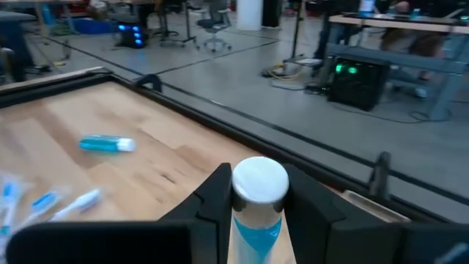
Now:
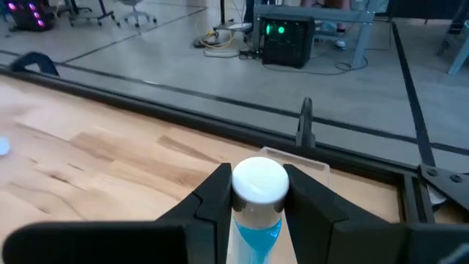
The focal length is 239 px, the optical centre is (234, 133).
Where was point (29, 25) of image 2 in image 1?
[131, 42]
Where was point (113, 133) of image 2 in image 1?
[207, 150]
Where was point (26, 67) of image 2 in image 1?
[144, 84]
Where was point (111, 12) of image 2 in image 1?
[194, 37]
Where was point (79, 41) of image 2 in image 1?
[164, 59]
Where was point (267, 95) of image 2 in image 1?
[327, 133]
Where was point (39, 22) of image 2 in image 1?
[138, 41]
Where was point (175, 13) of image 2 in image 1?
[249, 43]
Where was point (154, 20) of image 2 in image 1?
[229, 48]
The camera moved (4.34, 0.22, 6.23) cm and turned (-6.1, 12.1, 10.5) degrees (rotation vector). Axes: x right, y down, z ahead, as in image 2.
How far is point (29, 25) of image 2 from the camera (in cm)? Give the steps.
Match in image 1: (131, 42)
Lens distortion: small
Corrected for the turn = (131, 42) rotated by (6.1, -12.1, -10.5) degrees = (36, 26)
Disparity in x = 36 - 29 = 7 px, too small to triangulate
Depth: about 393.5 cm
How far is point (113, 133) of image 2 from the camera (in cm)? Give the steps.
Match in image 1: (207, 150)
Lens distortion: small
Corrected for the turn = (207, 150) rotated by (6.1, -12.1, -10.5) degrees = (156, 134)
Disparity in x = 156 - 113 = 43 px
Pixels from centre = 156 - 234 = -78 px
Depth = (focal length * move right - pixels from centre * move ahead) / disparity = (239 * 4.34 - (-78) * 6.23) / 43 = (1037.26 - (-485.94)) / 43 = 1523.2 / 43 = 35.4 cm
